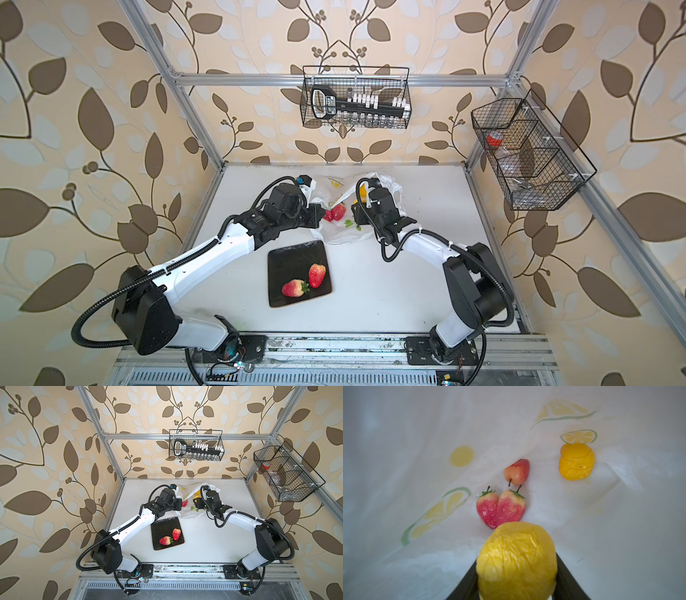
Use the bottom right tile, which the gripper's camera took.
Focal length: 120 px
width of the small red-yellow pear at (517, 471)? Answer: 59 mm
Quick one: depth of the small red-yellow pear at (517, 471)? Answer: 252 mm
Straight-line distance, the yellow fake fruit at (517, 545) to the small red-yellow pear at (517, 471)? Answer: 193 mm
